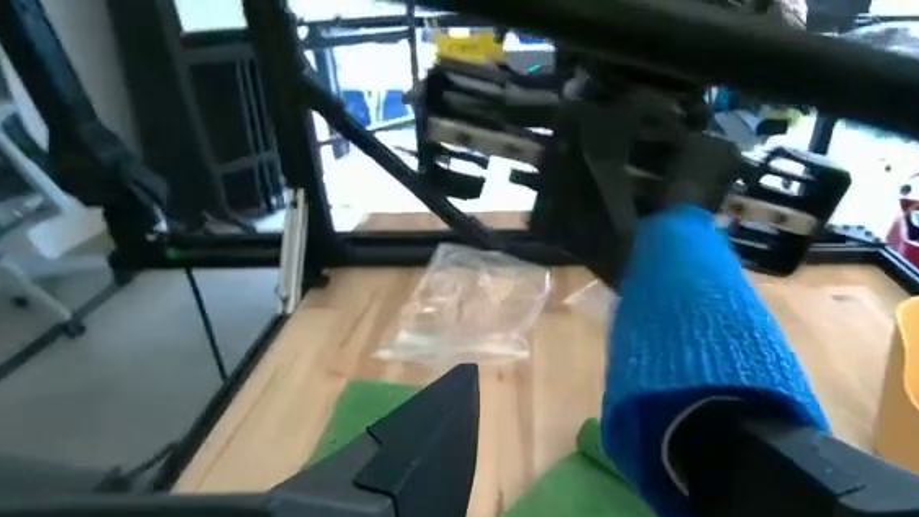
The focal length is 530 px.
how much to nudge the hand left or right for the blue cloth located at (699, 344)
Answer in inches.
I'd say 0.6 in to the right.
